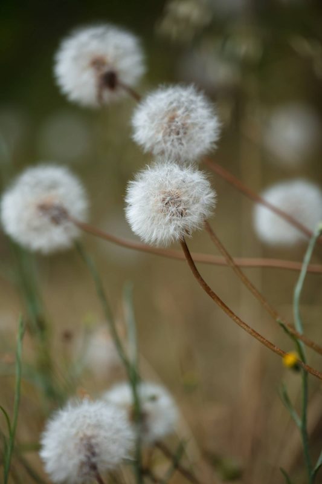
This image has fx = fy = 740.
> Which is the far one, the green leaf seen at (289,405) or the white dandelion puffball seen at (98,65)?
white dandelion puffball
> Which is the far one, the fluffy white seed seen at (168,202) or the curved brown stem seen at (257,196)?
curved brown stem
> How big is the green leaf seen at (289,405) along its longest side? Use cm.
1.7
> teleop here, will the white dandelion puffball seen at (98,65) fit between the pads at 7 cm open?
Yes
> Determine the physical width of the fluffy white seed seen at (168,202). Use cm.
3.1
